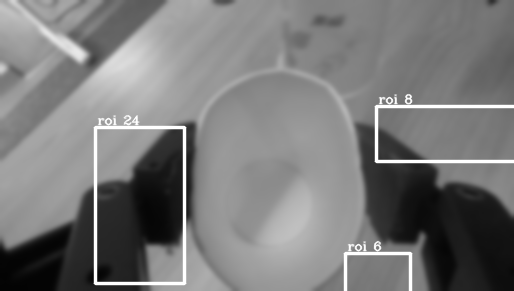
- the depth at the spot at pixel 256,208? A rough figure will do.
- ~5 inches
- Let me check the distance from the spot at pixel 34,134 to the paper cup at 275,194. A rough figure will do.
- ~15 inches
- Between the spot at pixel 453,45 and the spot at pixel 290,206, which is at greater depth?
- The spot at pixel 453,45
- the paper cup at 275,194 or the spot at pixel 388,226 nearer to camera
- The spot at pixel 388,226
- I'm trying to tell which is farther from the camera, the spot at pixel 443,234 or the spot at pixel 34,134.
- The spot at pixel 34,134
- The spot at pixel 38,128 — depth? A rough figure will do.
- ~14 inches
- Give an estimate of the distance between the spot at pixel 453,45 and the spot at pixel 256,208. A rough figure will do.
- ~12 inches
